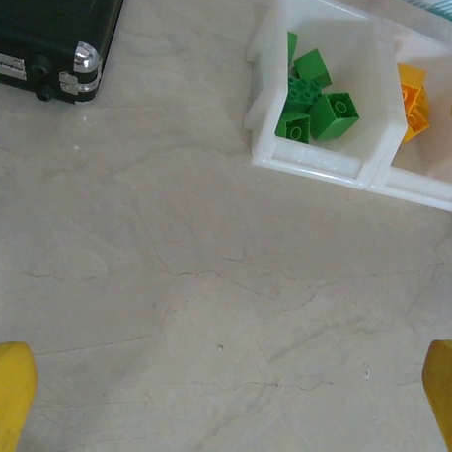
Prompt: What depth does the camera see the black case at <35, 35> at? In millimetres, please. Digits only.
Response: 269

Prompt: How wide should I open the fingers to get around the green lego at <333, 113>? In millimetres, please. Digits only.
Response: 45

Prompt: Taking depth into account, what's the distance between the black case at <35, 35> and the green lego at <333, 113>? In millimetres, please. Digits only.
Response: 260

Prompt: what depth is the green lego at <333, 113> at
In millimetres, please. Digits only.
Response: 371

